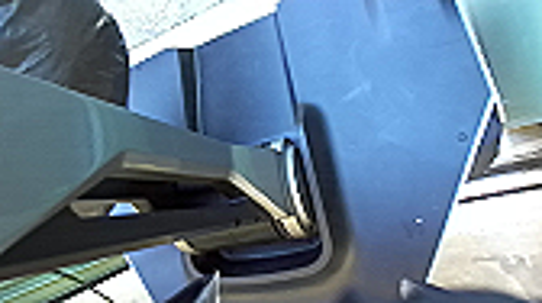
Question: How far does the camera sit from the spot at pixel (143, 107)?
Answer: About 53.5 centimeters

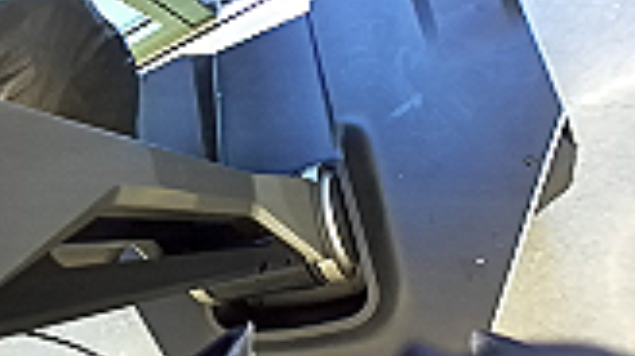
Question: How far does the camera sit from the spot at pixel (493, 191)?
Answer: About 35.5 centimeters

